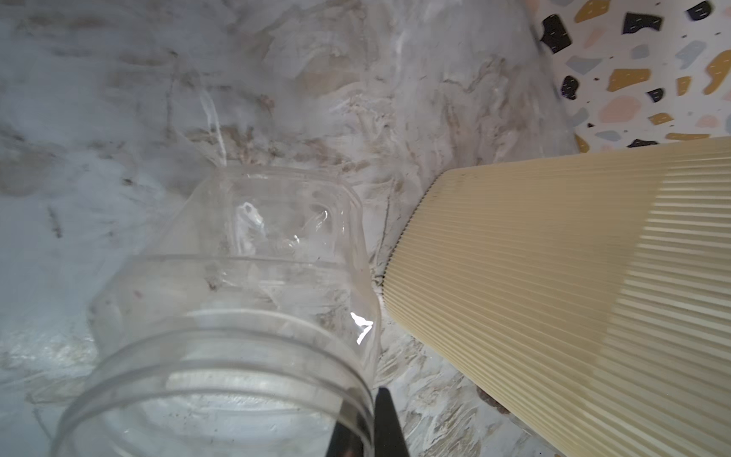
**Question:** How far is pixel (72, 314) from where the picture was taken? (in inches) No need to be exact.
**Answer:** 7

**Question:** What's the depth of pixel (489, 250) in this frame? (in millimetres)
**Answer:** 227

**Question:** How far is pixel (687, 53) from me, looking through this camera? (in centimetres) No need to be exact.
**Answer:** 36

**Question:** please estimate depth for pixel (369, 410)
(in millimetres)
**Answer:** 81

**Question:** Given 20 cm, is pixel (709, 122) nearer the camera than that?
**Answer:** No.

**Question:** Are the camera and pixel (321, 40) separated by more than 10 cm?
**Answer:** Yes.

